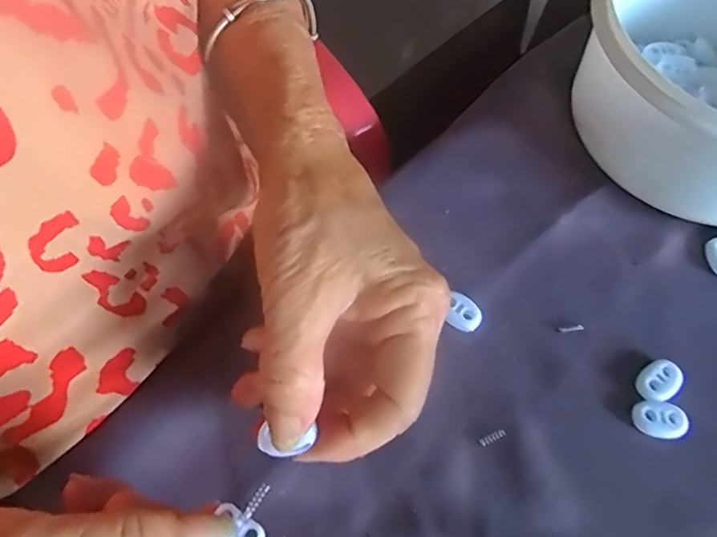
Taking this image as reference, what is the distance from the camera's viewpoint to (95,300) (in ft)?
0.744

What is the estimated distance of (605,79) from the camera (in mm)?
309

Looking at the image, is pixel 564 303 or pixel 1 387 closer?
pixel 1 387

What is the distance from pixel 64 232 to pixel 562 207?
23.6 cm

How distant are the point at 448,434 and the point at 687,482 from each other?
0.329ft

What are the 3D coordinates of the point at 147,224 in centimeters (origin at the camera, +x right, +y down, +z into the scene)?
(-8.2, -1.7, 22.0)

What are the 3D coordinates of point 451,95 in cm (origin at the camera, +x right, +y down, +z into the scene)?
(11.2, -21.0, 68.8)

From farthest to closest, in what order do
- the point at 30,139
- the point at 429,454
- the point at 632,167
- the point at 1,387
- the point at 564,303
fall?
the point at 632,167
the point at 564,303
the point at 429,454
the point at 1,387
the point at 30,139

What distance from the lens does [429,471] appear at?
0.238 meters

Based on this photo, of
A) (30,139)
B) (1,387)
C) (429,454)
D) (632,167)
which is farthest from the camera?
(632,167)

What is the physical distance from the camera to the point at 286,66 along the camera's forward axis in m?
0.224

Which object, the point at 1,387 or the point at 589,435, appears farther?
the point at 589,435

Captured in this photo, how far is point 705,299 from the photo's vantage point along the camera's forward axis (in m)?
0.283

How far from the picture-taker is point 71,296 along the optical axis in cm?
21.9

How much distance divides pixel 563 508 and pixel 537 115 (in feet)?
0.703

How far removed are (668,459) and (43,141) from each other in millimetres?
268

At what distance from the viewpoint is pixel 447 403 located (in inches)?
9.95

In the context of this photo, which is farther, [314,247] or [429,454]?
[429,454]

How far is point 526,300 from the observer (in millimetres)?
276

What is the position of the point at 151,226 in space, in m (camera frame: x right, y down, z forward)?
(-0.082, -0.017, 0.224)

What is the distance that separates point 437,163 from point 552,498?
0.576 ft

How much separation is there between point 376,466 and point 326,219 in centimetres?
11.0

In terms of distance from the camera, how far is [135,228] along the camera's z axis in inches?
8.54
